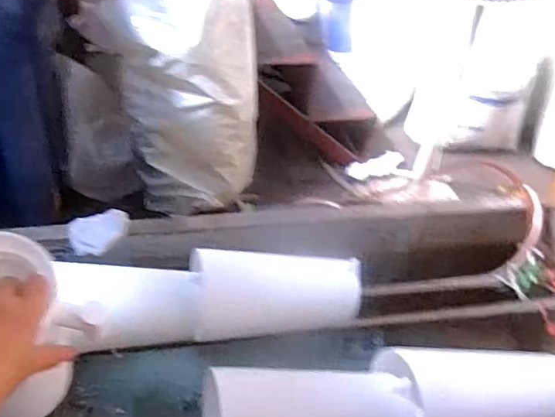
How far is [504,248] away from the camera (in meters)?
0.94

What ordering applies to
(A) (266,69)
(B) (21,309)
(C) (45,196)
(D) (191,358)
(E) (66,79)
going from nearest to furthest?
(B) (21,309), (D) (191,358), (C) (45,196), (E) (66,79), (A) (266,69)

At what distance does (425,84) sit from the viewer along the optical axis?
6.315 feet

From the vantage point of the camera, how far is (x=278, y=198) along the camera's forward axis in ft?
5.81

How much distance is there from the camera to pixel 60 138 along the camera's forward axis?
4.226ft

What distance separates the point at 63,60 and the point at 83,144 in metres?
0.20

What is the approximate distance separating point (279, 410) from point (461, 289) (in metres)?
0.43

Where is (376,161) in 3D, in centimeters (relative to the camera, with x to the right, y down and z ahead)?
(32.2, -15.6, 181.0)

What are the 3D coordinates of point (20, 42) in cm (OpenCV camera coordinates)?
(-53.3, -34.3, 104.4)

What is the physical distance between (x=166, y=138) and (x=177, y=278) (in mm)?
604

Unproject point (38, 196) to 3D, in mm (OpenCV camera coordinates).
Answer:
(-498, -24, 1044)

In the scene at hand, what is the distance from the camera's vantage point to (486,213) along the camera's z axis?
35.96 inches

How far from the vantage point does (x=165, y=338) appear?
708 millimetres

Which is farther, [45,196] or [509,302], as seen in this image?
[45,196]

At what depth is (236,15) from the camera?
1.29 m

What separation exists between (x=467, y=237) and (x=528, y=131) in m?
1.33

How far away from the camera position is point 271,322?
30.11 inches

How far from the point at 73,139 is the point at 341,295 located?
2.712 feet

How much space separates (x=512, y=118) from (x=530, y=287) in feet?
4.25

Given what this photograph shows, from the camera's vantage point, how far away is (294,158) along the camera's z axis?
1.76 metres

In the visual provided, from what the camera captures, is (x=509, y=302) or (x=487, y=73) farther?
(x=487, y=73)

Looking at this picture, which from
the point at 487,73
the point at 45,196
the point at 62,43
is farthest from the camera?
the point at 487,73

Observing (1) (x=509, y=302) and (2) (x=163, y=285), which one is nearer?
(2) (x=163, y=285)
